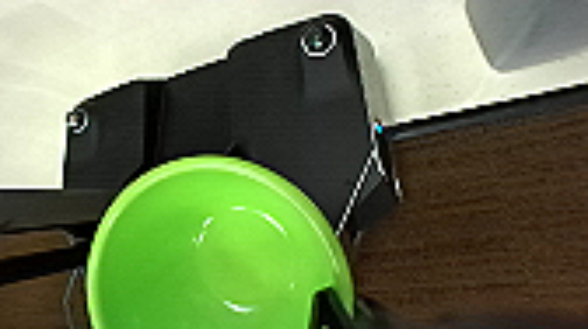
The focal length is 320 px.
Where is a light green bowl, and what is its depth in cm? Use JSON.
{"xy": [218, 246], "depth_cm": 17.5}
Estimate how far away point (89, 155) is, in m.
0.648
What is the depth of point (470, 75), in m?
0.686
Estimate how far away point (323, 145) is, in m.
0.465
